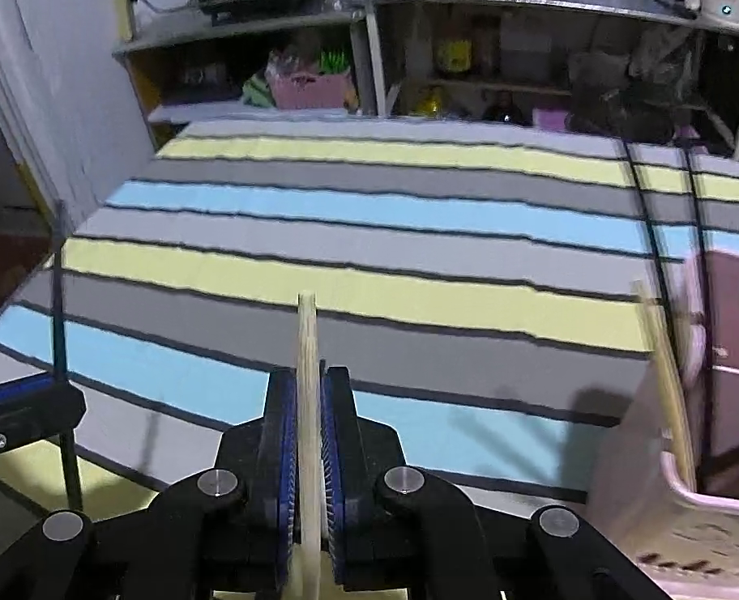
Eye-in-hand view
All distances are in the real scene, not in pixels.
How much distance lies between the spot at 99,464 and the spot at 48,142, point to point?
roughly 119.4 cm
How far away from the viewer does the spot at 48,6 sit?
roughly 90.4 cm
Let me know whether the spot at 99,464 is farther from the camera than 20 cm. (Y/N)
Y
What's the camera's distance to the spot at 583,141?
roughly 50.2 cm
